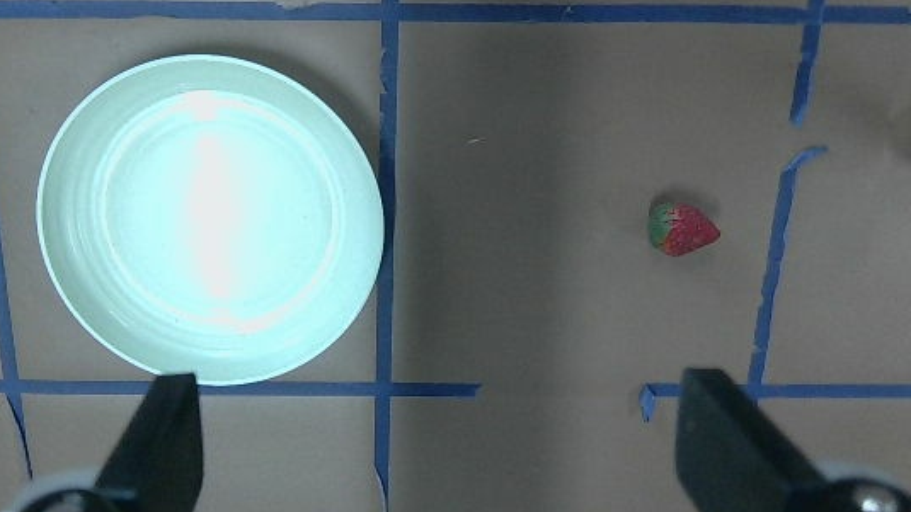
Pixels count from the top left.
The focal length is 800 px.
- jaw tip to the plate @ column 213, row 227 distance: 33.3 cm
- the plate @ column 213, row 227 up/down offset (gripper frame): down by 4.2 cm
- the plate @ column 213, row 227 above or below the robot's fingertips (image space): above
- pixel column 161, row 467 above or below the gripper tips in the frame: below
